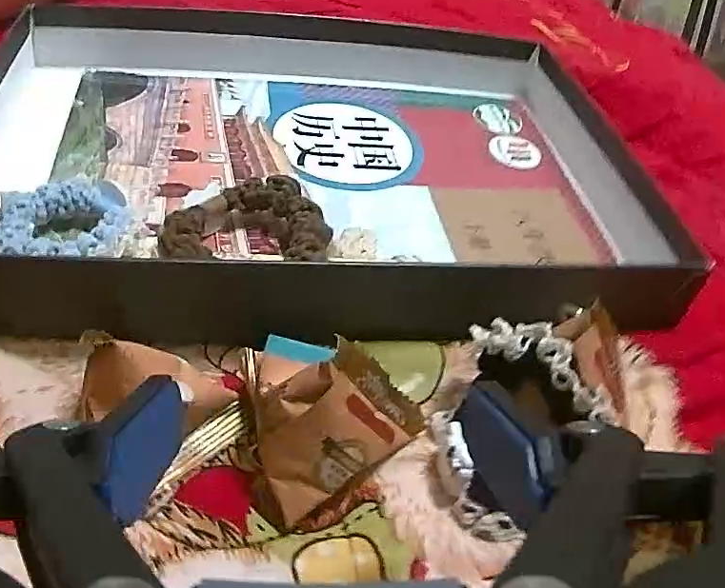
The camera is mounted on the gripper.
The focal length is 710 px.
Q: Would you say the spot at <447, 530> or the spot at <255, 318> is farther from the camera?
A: spot at <255, 318>
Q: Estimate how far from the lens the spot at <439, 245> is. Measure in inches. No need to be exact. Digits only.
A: 12
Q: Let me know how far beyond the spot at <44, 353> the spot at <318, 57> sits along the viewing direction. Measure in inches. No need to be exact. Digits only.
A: 7
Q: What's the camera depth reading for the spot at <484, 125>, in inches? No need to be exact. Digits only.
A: 16
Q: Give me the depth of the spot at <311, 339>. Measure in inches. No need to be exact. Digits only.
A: 10
